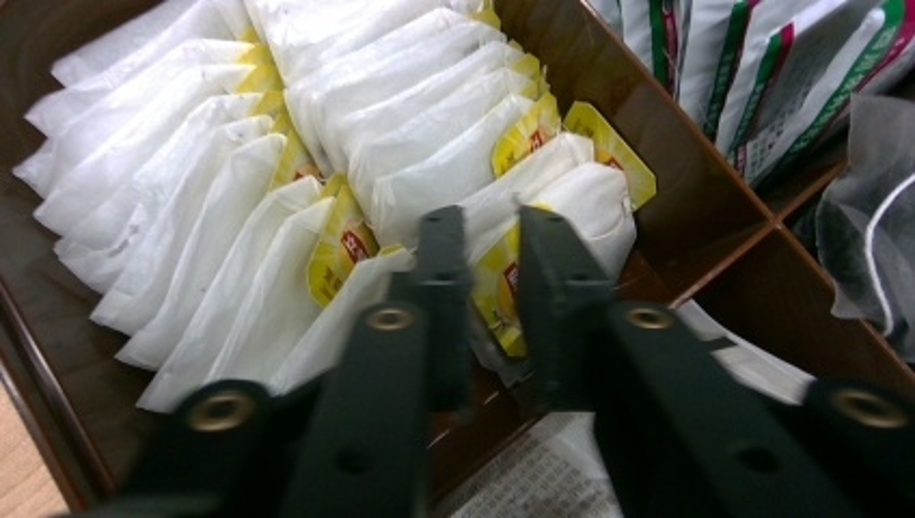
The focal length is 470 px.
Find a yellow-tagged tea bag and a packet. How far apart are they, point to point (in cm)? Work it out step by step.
Yellow-tagged tea bag: pixel (348, 244), depth ~ 10.8 cm
Packet: pixel (193, 350), depth ~ 9.4 cm
Gap across the image ~ 3.5 cm
Depth gap = 10.8 - 9.4 = 1.4 cm
Distance = sqrt(gap across the image**2 + depth gap**2) = sqrt(3.5**2 + 1.4**2) = 3.8 cm
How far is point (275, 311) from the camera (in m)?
0.099
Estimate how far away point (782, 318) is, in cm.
10.2
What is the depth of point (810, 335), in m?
0.099
